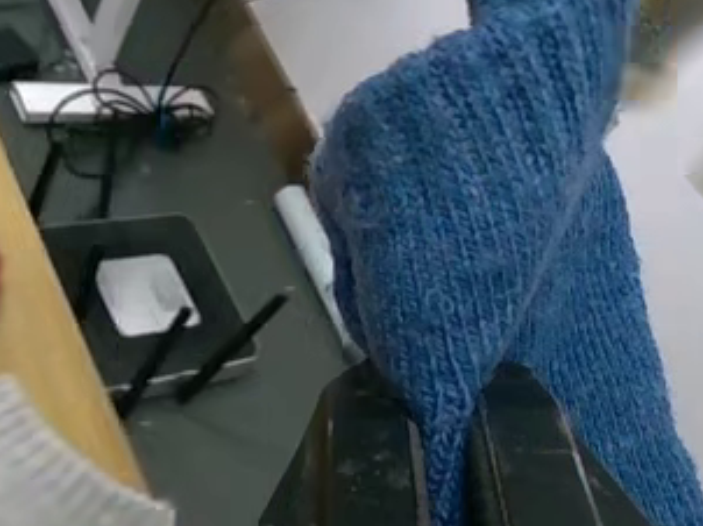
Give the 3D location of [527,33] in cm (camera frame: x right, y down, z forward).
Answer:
(1.7, -2.2, 8.7)

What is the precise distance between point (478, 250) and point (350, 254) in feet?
0.045

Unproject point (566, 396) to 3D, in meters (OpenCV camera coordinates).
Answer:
(0.024, 0.015, 0.102)

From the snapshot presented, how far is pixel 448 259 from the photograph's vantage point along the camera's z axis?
84mm

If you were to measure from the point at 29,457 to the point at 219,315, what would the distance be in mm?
866

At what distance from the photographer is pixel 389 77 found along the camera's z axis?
87 mm

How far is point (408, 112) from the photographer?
0.279 feet

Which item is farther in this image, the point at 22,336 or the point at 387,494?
the point at 22,336

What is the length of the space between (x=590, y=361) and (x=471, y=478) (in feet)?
0.108

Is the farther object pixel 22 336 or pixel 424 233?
pixel 22 336

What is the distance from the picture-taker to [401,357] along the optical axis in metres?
0.083

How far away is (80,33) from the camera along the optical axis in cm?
133.9

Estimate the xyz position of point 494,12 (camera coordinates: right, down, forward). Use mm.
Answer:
(15, -25, 93)

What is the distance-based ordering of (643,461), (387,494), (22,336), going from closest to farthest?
(387,494)
(643,461)
(22,336)

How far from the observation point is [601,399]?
0.102 metres

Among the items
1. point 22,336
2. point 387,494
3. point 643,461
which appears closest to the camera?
point 387,494

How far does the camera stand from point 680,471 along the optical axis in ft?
0.330

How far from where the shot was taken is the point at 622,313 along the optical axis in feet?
0.347

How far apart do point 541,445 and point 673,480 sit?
0.032m

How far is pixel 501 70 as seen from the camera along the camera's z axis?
0.086 meters

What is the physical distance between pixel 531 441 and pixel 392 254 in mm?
21
